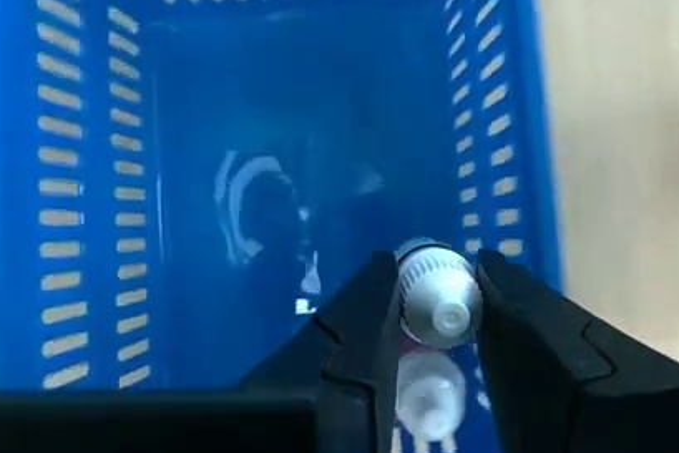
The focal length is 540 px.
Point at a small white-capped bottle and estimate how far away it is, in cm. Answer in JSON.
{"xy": [432, 307], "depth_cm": 9.0}
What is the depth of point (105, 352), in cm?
12.4
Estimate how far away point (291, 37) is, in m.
0.164
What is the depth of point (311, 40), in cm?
16.4
